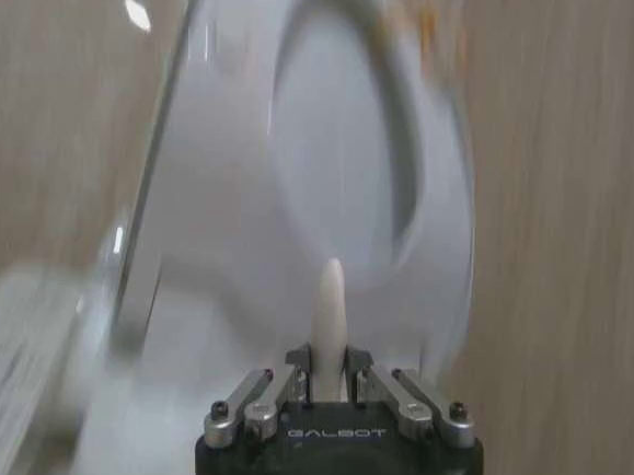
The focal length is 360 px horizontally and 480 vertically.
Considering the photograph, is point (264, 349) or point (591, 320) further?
point (591, 320)

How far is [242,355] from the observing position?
1.166 ft

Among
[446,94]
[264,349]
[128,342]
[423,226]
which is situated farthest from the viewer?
[446,94]

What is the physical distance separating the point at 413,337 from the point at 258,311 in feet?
0.59

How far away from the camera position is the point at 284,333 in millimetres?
369

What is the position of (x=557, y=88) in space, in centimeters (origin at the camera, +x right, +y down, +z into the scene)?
(48.0, -22.3, 71.1)

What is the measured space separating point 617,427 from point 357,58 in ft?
1.79

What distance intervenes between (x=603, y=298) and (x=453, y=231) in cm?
31.8

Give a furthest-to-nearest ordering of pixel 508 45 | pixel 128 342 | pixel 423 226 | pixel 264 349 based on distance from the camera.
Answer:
1. pixel 508 45
2. pixel 423 226
3. pixel 264 349
4. pixel 128 342

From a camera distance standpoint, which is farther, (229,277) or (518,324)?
(518,324)

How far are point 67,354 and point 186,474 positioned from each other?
0.396 ft

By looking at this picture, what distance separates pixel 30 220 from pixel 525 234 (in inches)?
33.78

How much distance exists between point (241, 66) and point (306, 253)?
0.471 feet

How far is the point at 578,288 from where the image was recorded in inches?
23.27

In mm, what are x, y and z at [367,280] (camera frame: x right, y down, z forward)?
(54, 35, 384)

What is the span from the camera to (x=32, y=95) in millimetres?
535

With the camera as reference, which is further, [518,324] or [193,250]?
[518,324]

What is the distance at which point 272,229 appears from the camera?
33.5 centimetres

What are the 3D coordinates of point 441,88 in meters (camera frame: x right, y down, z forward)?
(0.172, -0.155, 0.496)

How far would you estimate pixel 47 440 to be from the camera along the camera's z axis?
266 millimetres

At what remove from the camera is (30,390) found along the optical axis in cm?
20.3

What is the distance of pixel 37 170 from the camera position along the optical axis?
53.7 centimetres

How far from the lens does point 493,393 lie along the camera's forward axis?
67.3 centimetres
